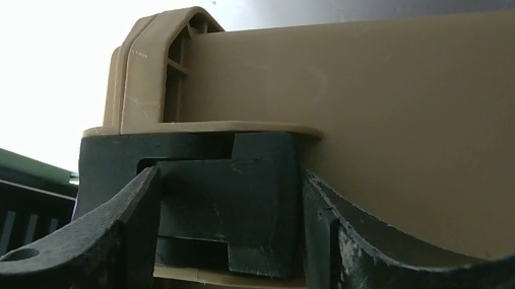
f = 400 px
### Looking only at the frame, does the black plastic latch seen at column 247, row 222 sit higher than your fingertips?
No.

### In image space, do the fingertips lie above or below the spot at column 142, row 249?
The fingertips appear above the spot at column 142, row 249 in the 2D image.

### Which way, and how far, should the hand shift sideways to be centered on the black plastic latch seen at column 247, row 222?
Probably 0.6 centimeters right.

